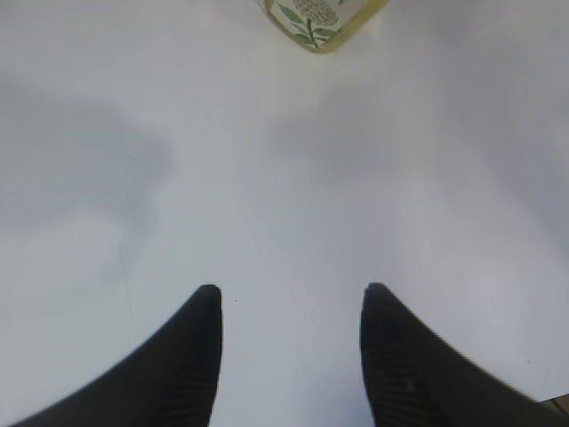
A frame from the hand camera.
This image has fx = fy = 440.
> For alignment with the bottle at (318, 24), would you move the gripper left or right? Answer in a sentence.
With respect to the fingers, the bottle at (318, 24) is located on the right.
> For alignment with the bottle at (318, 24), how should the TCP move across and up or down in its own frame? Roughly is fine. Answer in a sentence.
The in-plane displacement from the gripper axis to the bottle at (318, 24) amounts to 1cm right and 8cm up.
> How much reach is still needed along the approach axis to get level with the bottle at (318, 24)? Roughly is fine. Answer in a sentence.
Counting only the direction the gripper points, the bottle at (318, 24) is ahead of the jaw tips by 14cm.
